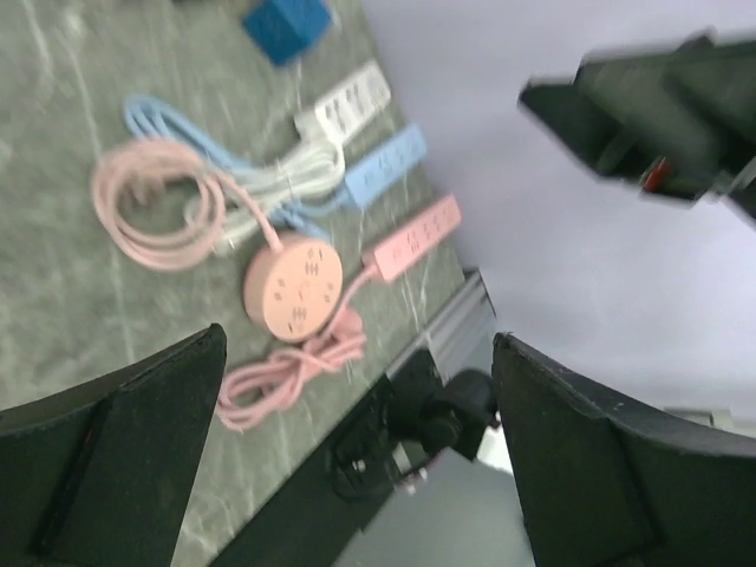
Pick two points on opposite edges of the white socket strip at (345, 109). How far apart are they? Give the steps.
Physical size ≈ 5.2 cm
Edge pixels: (331, 90), (361, 129)
Size in pixels = √((361 - 331)² + (129 - 90)²) = 49 px
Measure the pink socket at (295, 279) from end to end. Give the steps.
Physical size ≈ 9.5 cm
Edge pixels: (270, 331), (316, 239)
Size in pixels = √((316 - 270)² + (331 - 239)²) = 103 px
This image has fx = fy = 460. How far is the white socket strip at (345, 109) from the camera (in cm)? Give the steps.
Depth = focal length × physical size / size in pixels = 460 × 5.2 / 49 = 48.8 cm
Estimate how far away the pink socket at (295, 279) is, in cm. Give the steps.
Depth = focal length × physical size / size in pixels = 460 × 9.5 / 103 = 42.4 cm
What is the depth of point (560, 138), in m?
0.290
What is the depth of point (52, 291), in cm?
32.9
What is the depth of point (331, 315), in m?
0.514
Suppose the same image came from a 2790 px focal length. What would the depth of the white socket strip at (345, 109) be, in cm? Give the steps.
Depth = focal length × physical size / size in pixels = 2790 × 5.2 / 49 = 296.1 cm
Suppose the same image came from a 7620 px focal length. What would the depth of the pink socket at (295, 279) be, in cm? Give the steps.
Depth = focal length × physical size / size in pixels = 7620 × 9.5 / 103 = 702.8 cm
